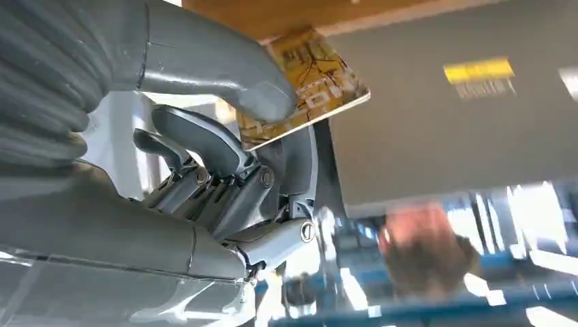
**Is it the spot at pixel (x=483, y=195) or the spot at pixel (x=407, y=68) that's farther from the camera?**
the spot at pixel (x=407, y=68)

**Estimate the distance from the camera to the spot at pixel (x=444, y=179). No need to be exact. Don't use digits.**
two hundred ninety-nine millimetres

**Estimate the distance that separates the spot at pixel (x=407, y=68) and the spot at pixel (x=483, y=195). No need to be exact. Don't use digits.**
one hundred sixty-two millimetres

**What depth does the camera see the spot at pixel (x=105, y=152) at? No need to be exact. Don't use digits.**
one thousand two hundred thirty-nine millimetres

**Camera-to-spot at pixel (x=442, y=145) range? No need to be exact. Don't use digits.**
three hundred ten millimetres

**From where this photo was taken, how far away is the spot at pixel (x=423, y=96)? No need to be exact. Don't use digits.**
three hundred thirty millimetres

